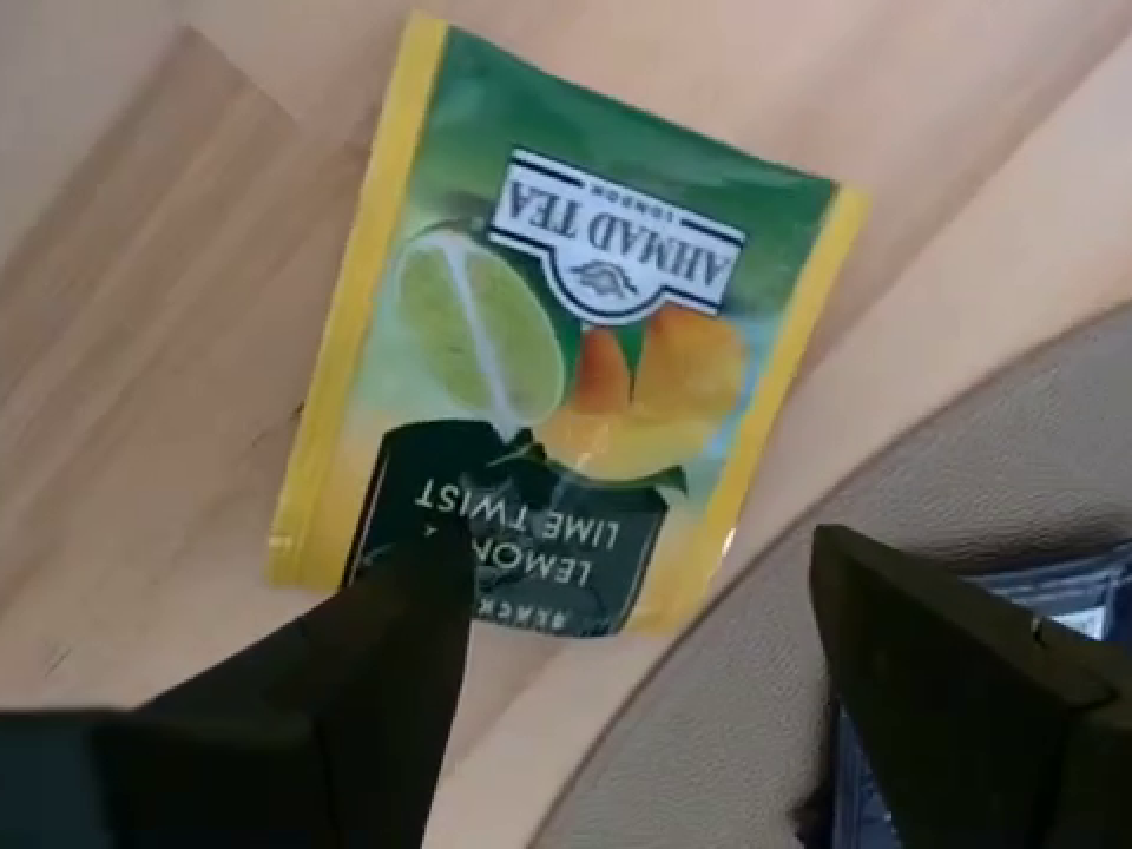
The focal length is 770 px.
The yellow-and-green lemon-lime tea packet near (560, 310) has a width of 6.5cm.
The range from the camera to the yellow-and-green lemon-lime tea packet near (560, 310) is 10.2cm.
